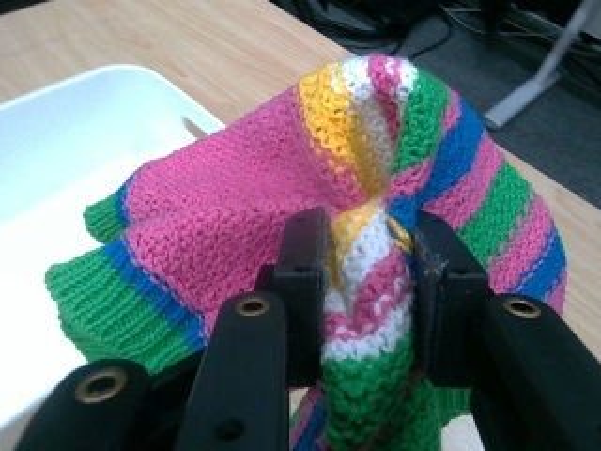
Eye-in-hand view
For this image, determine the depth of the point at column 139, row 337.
11.2 cm.

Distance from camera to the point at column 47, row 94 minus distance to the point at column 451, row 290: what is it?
25.8 cm.

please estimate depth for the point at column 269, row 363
5.6 cm.

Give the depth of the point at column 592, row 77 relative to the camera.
155.0 cm.

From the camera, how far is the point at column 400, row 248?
8.6 cm.

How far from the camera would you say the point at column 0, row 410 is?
28.6 cm.

